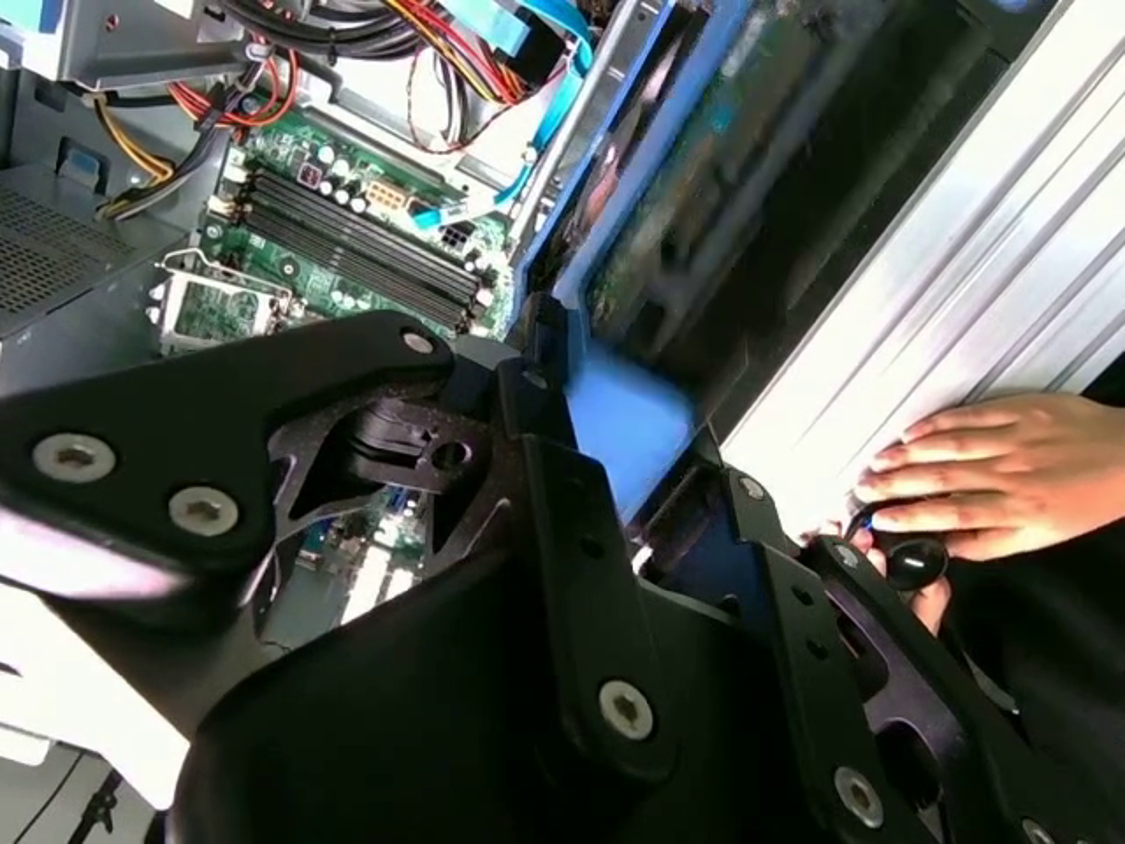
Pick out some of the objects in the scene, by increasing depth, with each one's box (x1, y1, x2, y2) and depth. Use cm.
1. red and yellow wire: [385, 0, 526, 106], 29.9 cm
2. green motherboard: [171, 113, 513, 343], 35.9 cm

